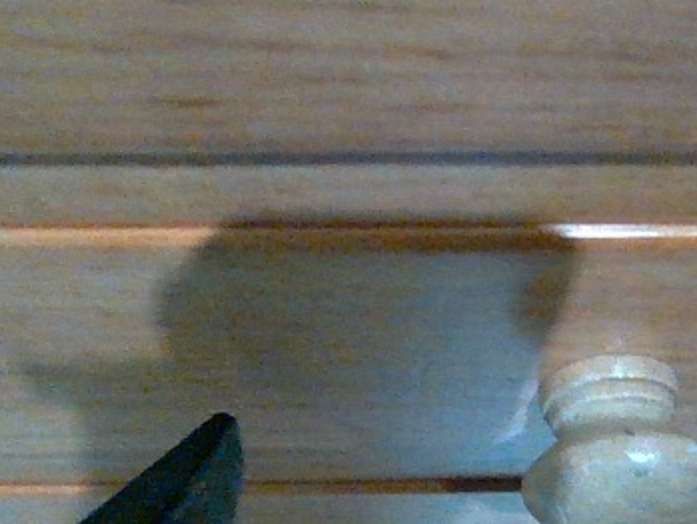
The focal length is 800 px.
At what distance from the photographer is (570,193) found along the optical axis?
71mm

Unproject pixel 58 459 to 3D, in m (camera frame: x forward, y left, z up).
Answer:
(0.125, 0.043, -0.030)

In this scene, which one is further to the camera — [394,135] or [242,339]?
[242,339]

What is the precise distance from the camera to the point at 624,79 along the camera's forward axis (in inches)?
2.36

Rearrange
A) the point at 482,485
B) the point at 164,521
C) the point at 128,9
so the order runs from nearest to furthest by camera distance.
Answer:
the point at 128,9 < the point at 164,521 < the point at 482,485

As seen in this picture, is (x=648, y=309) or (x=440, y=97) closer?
(x=440, y=97)

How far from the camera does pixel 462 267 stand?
0.080 m

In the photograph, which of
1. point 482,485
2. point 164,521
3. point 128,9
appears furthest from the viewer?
point 482,485

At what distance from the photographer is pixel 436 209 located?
0.243 ft

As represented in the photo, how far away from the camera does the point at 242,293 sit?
0.086 metres

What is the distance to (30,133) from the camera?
70 millimetres

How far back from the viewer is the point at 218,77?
0.064m

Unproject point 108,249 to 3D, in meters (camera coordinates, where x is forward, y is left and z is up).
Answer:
(0.082, 0.023, 0.001)

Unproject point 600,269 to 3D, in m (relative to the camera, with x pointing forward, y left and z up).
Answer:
(0.079, -0.026, -0.001)

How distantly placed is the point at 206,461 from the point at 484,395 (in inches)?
1.38

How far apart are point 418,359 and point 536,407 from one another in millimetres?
20

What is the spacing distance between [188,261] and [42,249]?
1.4 centimetres

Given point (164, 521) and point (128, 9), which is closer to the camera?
point (128, 9)

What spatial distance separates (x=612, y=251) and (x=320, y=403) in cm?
4.4

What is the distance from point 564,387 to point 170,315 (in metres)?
0.046

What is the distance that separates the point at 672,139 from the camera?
0.065m

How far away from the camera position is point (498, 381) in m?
0.097

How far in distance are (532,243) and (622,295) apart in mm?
13
